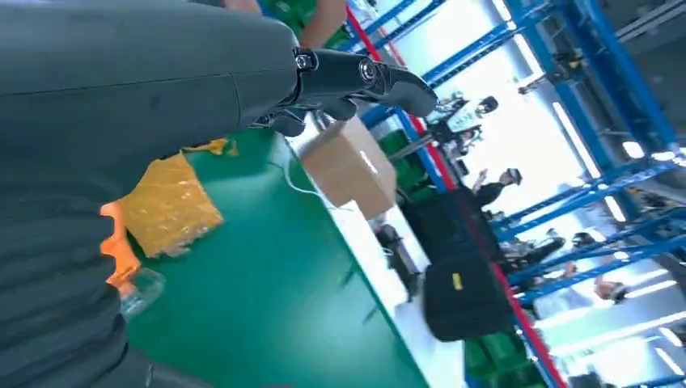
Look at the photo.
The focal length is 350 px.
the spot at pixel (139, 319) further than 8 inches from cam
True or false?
true

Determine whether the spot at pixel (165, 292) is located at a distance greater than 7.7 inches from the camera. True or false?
true

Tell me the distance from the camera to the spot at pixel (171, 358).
Approximately 12.3 inches.

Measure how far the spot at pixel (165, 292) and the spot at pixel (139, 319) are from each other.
My estimate is 1.5 inches.

